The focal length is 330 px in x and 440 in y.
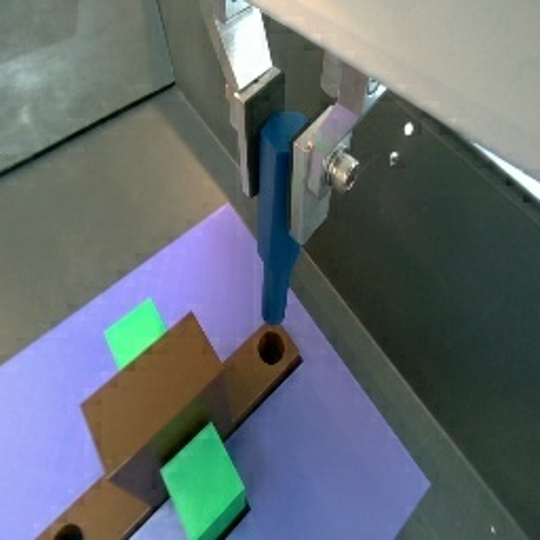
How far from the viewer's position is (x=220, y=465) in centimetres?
16.2

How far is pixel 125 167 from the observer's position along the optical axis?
39.6 cm

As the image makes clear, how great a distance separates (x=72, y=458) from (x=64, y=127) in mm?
324

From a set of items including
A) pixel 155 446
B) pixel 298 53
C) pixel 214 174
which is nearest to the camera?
pixel 155 446

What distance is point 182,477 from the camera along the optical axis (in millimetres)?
159

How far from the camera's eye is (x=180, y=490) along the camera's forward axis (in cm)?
15.6

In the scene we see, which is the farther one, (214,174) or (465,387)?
(214,174)

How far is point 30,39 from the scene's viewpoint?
0.388 metres

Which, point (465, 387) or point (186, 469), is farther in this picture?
point (465, 387)

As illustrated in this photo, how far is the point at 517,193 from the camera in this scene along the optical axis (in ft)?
0.656

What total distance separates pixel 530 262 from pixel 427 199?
0.070 metres

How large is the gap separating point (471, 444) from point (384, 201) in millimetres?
161

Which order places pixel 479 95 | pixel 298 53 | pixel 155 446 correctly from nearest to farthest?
1. pixel 479 95
2. pixel 155 446
3. pixel 298 53

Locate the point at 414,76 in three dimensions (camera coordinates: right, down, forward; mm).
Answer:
(30, -29, 66)

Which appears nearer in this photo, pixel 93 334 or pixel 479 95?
pixel 479 95

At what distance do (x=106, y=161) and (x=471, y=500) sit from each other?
449mm

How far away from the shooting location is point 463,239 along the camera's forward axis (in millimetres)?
230

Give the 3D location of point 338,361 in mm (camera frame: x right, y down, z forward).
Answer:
(55, 51, 244)

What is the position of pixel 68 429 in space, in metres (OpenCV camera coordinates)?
(-0.130, 0.080, 0.217)

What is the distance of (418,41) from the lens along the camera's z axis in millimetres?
63

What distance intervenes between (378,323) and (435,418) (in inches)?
2.95

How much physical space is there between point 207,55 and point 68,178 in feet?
0.649

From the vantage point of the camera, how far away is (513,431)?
0.768 ft
